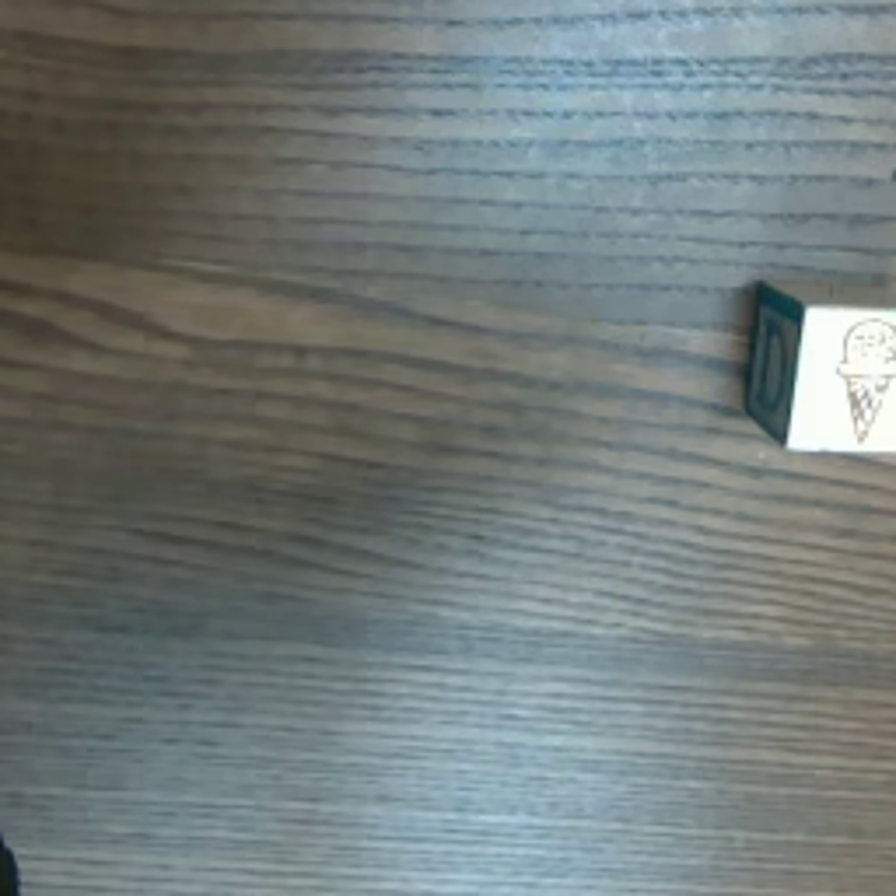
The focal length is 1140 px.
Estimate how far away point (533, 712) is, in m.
0.270
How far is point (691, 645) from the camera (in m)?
0.272
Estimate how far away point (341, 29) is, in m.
0.216
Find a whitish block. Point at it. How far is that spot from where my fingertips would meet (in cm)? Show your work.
Where the fingertips would meet: at (582, 884), depth ≈ 9.5 cm
Whitish block: at (845, 369), depth ≈ 22.4 cm
Forward = object depth - fingertip depth = 22.4 - 9.5 = 12.9 cm
Right of the fingertips ≈ 5.0 cm
Down from the fingertips ≈ -5.6 cm
Straight-line distance = sqrt(forward^2 + right^2 + down^2) = sqrt(12.9^2 + 5.0^2 + (-5.6)^2) = 14.9 cm
